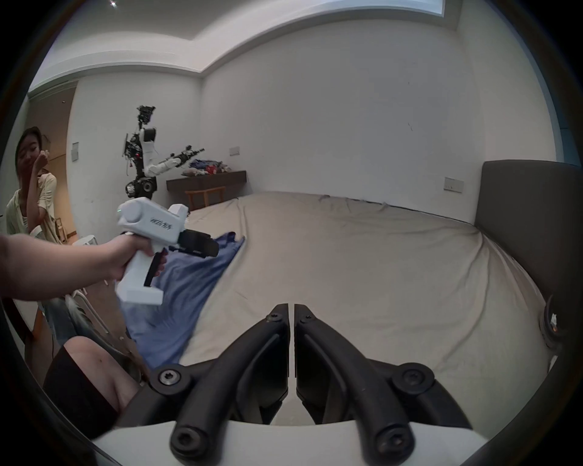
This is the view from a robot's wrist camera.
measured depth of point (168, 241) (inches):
10
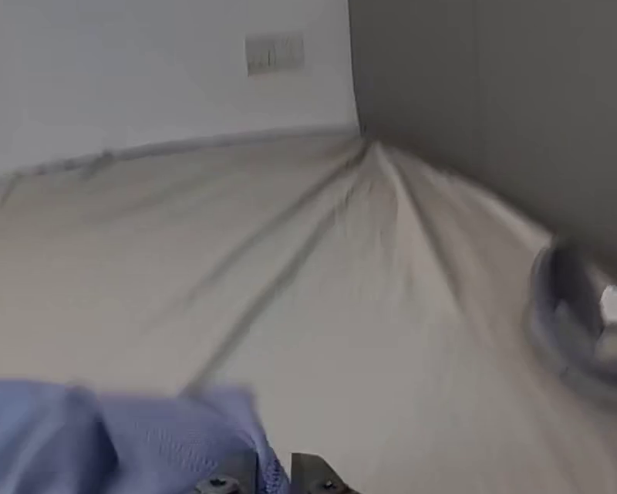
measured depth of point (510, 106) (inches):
23
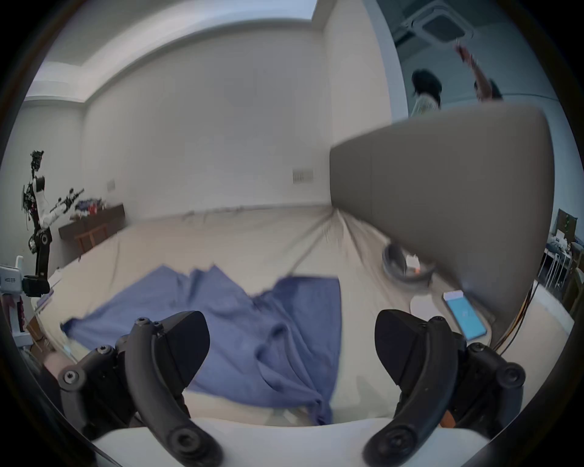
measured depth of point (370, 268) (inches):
20
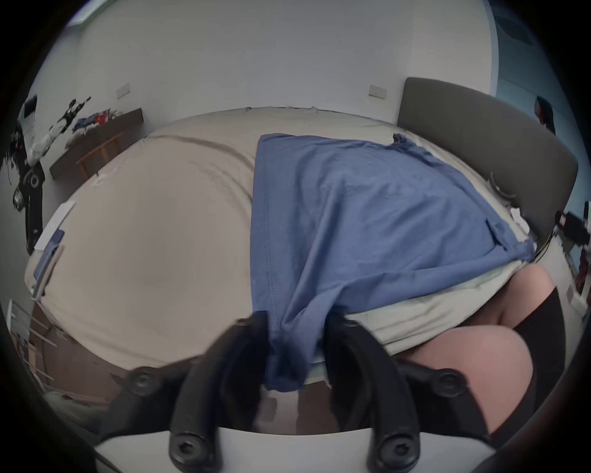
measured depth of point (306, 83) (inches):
39
